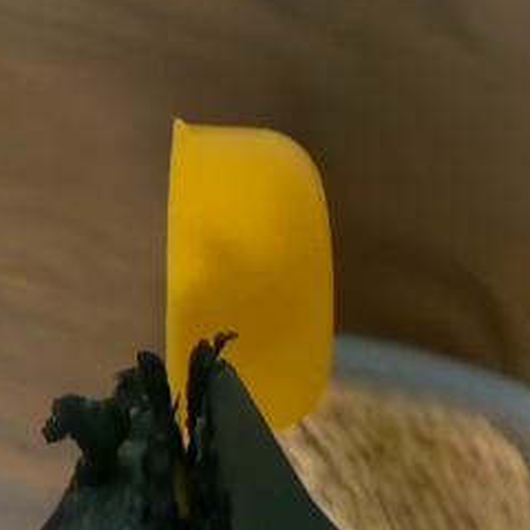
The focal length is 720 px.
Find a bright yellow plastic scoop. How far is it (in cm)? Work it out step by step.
Pixel: (248, 219)
Edges: (169, 273), (330, 276)
Size in pixels = √((330 − 169)² + (276 − 273)²) = 161 px
Real size ≈ 2.9 cm
Depth = focal length × real size ÷ size in pixels = 720 × 2.9 ÷ 161 = 13.0 cm
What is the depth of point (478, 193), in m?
0.345
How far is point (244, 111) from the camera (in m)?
0.341
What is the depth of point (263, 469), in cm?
6.8
